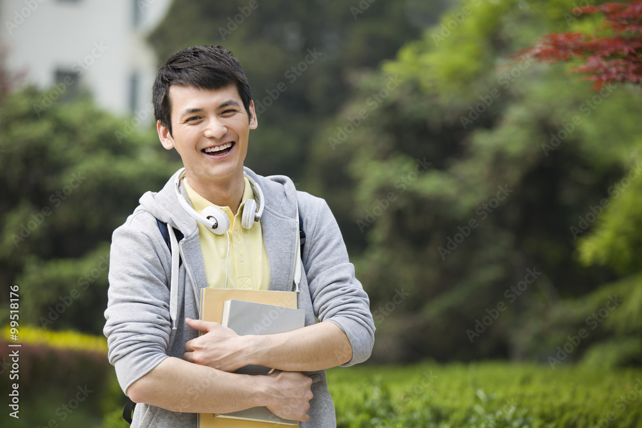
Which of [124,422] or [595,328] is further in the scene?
[595,328]

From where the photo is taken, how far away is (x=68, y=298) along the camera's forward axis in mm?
8969

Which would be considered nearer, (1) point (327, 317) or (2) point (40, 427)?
(1) point (327, 317)

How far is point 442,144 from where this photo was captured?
9.45 meters

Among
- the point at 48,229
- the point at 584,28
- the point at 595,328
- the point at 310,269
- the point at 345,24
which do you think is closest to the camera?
the point at 310,269

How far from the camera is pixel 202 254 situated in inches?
63.5

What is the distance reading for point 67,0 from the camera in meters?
13.8

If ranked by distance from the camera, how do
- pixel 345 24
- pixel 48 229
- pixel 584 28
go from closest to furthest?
pixel 584 28 → pixel 48 229 → pixel 345 24

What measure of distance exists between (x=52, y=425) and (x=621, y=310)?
6.13 m

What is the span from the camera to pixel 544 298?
9.38 meters

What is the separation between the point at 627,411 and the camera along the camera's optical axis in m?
3.36

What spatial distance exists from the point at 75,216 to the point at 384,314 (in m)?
5.21

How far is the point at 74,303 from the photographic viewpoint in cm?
905

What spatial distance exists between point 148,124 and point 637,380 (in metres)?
11.0

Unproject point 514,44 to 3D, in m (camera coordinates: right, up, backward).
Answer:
(2.53, 2.22, -7.70)

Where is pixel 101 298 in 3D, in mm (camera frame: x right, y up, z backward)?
(-3435, -1318, -9219)

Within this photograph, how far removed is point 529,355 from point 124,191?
7096 millimetres

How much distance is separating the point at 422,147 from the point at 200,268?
805 cm

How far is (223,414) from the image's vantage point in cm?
153

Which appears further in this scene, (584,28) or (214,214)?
(584,28)

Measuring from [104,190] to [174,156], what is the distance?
365 centimetres

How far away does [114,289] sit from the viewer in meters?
1.50

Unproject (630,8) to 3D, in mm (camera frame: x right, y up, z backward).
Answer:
(1532, 1018, -2916)
